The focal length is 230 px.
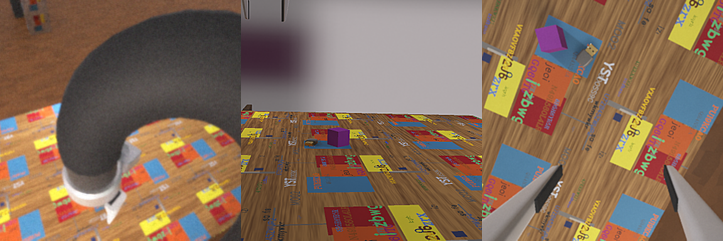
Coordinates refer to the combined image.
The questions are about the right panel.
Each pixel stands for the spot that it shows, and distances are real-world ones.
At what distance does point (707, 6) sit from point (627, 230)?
1.146 feet

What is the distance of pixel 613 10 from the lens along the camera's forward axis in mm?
296

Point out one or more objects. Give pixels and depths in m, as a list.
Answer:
- block [551,39]: 0.289 m
- USB stick [586,55]: 0.306 m

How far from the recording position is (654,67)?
0.998ft

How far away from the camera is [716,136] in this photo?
3.506 feet

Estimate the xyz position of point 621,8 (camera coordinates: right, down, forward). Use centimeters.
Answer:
(2.4, -14.6, 29.4)

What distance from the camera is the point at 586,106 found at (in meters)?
0.329

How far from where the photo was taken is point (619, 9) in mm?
295

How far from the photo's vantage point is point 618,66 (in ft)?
1.019

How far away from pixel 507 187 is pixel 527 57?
199 millimetres

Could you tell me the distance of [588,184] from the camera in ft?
1.167

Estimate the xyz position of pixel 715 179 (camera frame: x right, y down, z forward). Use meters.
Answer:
(0.590, 0.312, 1.118)

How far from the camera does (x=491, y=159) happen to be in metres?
0.366

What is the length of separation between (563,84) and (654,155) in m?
0.165
